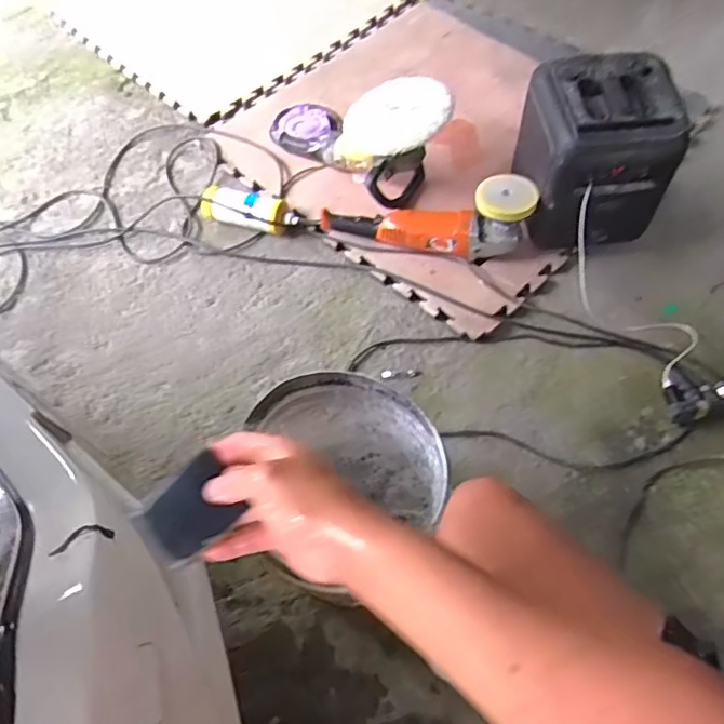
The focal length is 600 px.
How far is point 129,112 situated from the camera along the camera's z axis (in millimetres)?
1858

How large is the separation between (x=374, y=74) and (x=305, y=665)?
64.19 inches

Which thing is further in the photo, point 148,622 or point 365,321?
point 365,321

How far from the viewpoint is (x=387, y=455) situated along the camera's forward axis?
103.0 centimetres

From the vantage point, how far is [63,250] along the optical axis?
1556 mm

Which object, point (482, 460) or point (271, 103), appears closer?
point (482, 460)

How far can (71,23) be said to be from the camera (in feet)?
7.003

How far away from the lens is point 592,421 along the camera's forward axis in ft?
3.952

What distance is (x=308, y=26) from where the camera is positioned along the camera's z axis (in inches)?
78.94

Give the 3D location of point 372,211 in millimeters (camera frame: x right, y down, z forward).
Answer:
(25, -366, 1461)

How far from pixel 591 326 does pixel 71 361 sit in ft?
3.772

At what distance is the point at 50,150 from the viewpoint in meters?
1.792

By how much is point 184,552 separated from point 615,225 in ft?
3.800

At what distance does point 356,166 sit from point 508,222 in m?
0.437

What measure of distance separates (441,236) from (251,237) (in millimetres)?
488

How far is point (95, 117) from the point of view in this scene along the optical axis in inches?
73.19

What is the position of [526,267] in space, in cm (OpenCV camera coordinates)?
(37.8, -21.7, 138.0)

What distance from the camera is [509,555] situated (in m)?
0.506

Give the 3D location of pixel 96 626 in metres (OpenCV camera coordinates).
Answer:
(-0.207, 0.207, 0.470)

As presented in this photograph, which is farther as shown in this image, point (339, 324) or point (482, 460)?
point (339, 324)

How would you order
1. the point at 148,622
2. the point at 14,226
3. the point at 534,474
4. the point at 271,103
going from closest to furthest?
1. the point at 148,622
2. the point at 534,474
3. the point at 14,226
4. the point at 271,103

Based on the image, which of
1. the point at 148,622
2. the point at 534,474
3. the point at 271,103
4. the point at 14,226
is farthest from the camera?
the point at 271,103

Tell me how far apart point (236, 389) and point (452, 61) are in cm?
124.5
